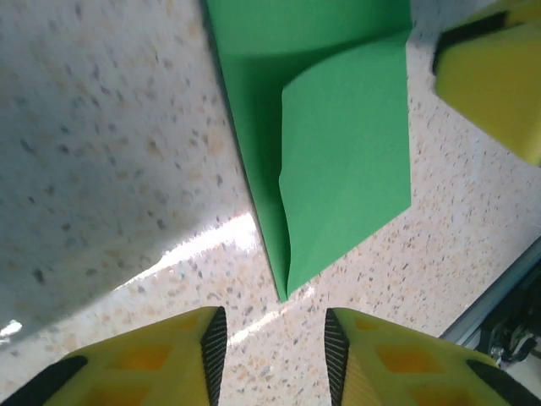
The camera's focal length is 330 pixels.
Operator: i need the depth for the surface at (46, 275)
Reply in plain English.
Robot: From the look of it, the surface at (46, 275) is 9.1 centimeters from the camera.
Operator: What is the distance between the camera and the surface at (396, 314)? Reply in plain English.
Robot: The surface at (396, 314) is at a depth of 21.5 centimeters.
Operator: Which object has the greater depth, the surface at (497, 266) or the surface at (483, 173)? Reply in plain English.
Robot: Of the two, the surface at (497, 266) and the surface at (483, 173), the farther is the surface at (497, 266).
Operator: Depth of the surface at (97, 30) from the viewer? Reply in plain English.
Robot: In camera coordinates, the surface at (97, 30) has a depth of 8.3 centimeters.
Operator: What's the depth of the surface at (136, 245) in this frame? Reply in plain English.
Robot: In this image, the depth of the surface at (136, 245) is roughly 10.4 centimeters.
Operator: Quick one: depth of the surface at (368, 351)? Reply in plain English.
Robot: The surface at (368, 351) has a depth from the camera of 6.6 centimeters.
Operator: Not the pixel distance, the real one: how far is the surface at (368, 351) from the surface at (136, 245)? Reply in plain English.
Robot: The surface at (368, 351) and the surface at (136, 245) are 7.4 centimeters apart.
